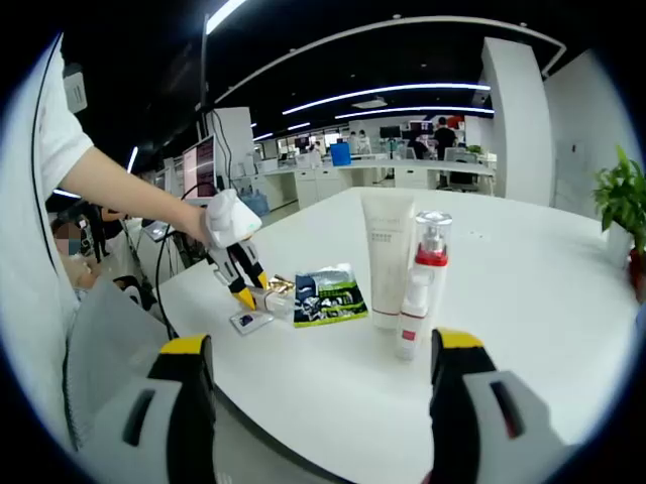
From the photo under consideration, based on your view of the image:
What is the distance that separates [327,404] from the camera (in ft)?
0.59

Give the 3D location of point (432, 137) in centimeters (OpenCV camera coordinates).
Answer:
(245.0, -226.9, 377.3)

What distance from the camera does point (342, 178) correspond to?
9.307ft

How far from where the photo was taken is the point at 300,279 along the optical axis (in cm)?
42.2

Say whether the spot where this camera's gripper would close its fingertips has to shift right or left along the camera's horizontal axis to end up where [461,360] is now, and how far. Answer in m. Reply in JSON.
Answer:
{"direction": "right", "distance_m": 0.048}

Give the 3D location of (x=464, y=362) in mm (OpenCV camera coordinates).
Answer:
(60, 51, 62)

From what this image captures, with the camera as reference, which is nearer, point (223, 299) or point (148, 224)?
point (223, 299)

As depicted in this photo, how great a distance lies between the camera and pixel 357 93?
13.175ft

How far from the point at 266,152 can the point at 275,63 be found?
3.01 meters

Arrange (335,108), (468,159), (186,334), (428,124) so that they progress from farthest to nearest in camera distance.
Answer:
(335,108)
(428,124)
(468,159)
(186,334)

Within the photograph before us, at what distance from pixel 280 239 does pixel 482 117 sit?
622.9 centimetres

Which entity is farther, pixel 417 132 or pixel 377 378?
pixel 417 132

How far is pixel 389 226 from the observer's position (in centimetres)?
21.8

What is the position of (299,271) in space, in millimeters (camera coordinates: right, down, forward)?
(-46, 67, 453)

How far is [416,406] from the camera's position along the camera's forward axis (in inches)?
6.12

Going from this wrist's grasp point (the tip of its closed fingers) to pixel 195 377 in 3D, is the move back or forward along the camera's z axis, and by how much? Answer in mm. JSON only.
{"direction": "back", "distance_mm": 67}

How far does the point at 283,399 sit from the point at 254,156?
14.597 feet

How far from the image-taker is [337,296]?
13.96 inches

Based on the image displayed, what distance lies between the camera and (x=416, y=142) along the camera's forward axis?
3749mm

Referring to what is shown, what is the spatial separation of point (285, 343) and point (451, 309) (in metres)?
0.26

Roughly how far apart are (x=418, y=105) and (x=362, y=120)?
162.8 cm

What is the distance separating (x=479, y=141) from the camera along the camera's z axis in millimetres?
3876

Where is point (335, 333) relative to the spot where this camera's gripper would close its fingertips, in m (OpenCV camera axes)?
(0.010, 0.078, 0.156)

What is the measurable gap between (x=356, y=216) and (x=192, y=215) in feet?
1.87

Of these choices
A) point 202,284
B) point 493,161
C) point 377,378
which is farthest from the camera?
point 493,161

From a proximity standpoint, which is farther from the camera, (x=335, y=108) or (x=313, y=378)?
(x=335, y=108)

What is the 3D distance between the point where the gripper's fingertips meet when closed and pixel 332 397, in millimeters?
134
